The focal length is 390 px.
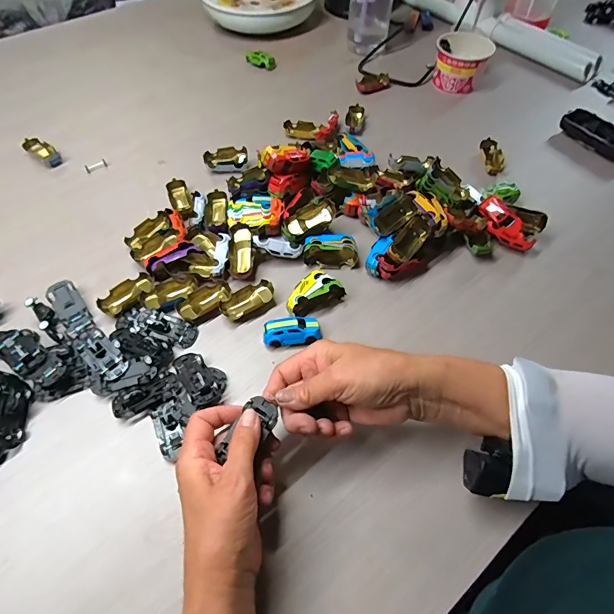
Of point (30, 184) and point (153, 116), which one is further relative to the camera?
point (153, 116)

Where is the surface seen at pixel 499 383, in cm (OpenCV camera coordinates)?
(15.9, 6.3, 31.9)

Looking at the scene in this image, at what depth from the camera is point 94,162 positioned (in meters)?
0.588

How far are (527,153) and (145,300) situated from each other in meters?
0.612

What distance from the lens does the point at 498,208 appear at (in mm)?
476

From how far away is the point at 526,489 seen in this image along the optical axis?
0.301 meters

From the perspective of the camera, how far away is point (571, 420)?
305 mm

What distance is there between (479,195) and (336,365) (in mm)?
350

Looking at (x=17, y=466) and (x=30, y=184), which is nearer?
(x=17, y=466)

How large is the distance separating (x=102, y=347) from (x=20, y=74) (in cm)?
68.7

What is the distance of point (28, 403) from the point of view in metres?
0.383

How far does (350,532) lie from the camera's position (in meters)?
0.332

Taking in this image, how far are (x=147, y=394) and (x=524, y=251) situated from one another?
47.0 cm

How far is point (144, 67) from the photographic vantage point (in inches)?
30.17

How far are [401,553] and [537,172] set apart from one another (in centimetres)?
58.4

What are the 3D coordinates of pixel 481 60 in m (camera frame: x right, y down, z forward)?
(0.286, -0.404, 0.634)

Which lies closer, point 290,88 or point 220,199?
point 220,199

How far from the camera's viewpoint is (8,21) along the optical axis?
1590 mm

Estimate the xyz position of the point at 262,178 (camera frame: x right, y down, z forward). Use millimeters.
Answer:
(-60, -172, 517)

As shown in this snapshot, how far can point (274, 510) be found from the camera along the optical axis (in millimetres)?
336

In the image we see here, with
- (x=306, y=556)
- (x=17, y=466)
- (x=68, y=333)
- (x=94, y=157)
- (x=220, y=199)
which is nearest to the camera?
(x=306, y=556)

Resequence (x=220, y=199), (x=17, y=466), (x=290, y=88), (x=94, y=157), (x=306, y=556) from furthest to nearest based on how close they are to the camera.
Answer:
(x=290, y=88) > (x=94, y=157) > (x=220, y=199) > (x=17, y=466) > (x=306, y=556)

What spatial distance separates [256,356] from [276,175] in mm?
245
